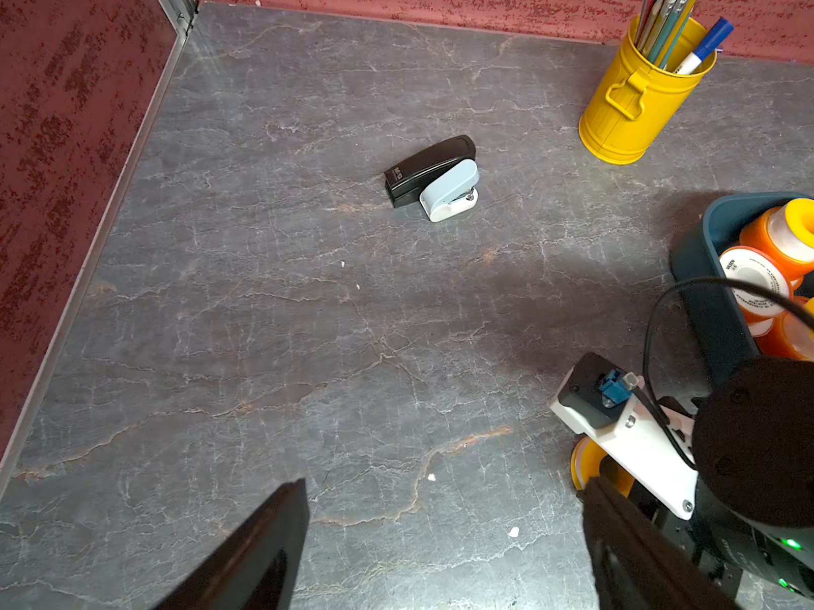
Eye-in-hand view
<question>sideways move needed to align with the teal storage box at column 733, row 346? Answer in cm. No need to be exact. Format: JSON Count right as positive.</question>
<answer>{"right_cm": 26}</answer>
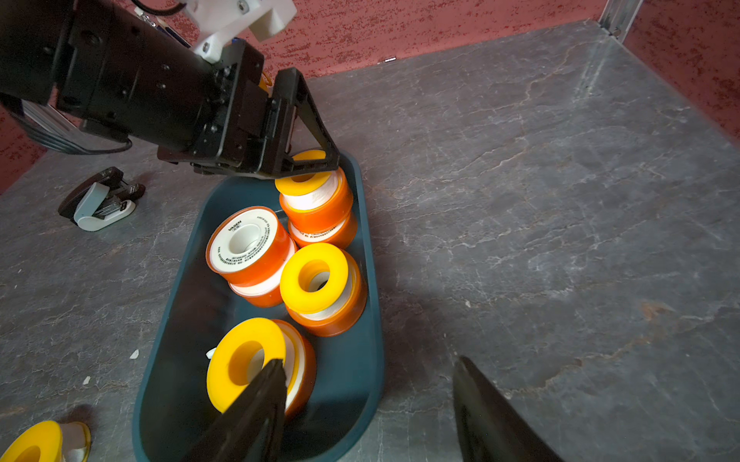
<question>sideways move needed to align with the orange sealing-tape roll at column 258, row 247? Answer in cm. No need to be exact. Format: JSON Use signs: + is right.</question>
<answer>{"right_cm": -10}</answer>
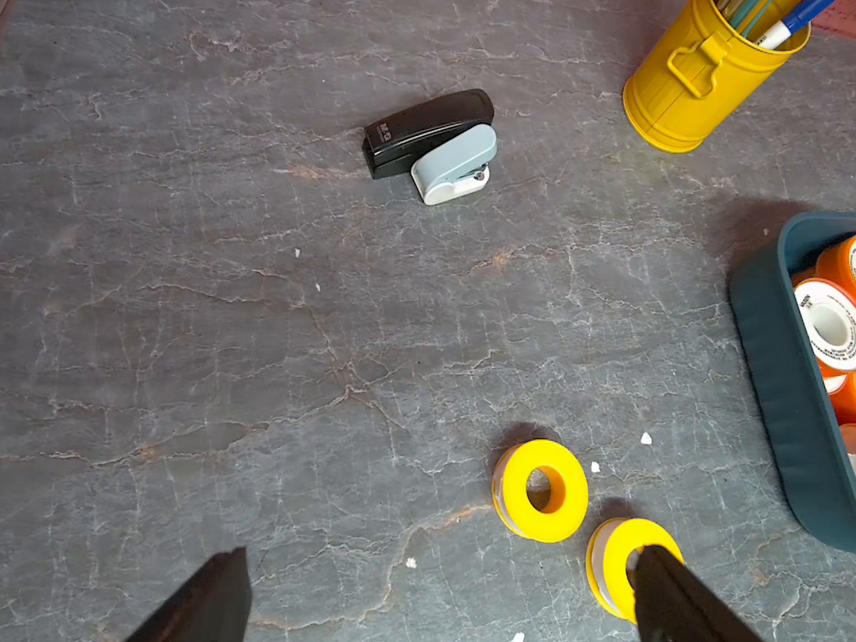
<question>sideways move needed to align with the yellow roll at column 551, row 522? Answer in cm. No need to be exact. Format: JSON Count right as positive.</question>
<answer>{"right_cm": 7}</answer>
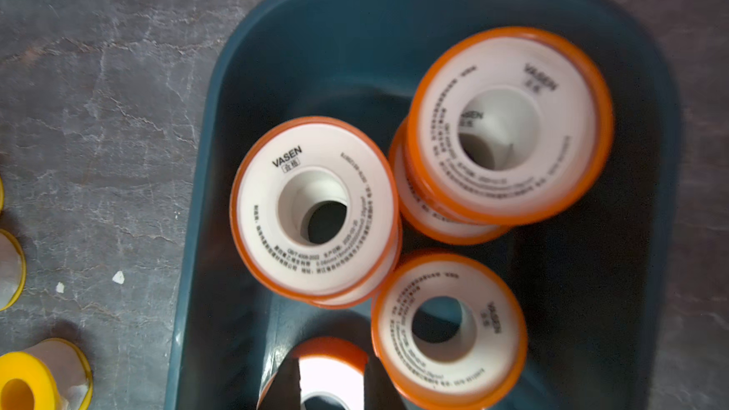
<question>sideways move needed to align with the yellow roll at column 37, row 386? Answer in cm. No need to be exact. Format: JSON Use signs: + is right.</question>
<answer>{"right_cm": -18}</answer>
